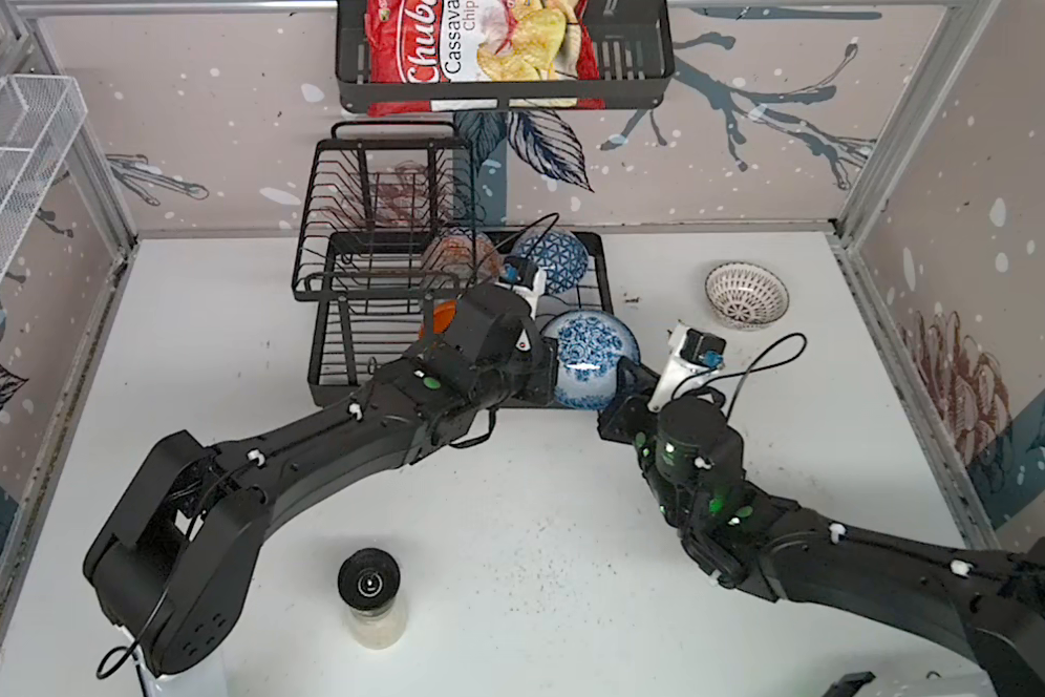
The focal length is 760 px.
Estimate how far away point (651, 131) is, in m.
1.176
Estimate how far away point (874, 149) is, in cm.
118.0
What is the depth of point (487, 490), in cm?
95.4
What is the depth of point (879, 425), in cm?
101.1
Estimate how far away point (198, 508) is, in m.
0.527
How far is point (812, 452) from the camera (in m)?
0.988
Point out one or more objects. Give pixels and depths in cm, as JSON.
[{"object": "red cassava chips bag", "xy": [525, 55], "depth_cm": 90.6}, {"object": "black lid jar", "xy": [368, 578], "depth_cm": 76.1}]
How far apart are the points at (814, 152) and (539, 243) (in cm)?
46.3
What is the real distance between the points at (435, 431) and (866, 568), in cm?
33.4
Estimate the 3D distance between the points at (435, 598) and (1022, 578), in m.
0.564
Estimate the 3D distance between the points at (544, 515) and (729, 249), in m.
0.572
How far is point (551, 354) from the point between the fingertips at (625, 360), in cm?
13.4
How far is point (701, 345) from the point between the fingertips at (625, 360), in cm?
14.2
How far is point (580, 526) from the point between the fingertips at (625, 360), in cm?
21.7
